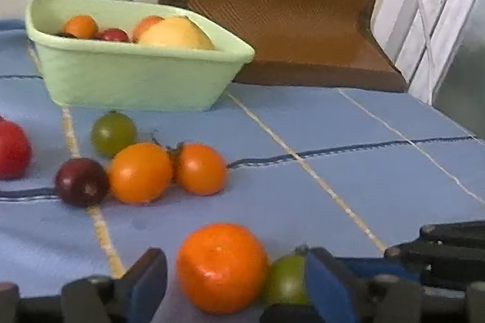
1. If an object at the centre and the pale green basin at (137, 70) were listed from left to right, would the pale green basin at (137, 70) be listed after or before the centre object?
before
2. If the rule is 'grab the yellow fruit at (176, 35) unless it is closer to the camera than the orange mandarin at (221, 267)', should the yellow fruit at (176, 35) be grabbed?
yes
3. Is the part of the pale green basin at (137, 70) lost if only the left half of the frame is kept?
no
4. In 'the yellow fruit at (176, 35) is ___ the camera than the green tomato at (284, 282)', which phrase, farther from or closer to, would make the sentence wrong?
closer to
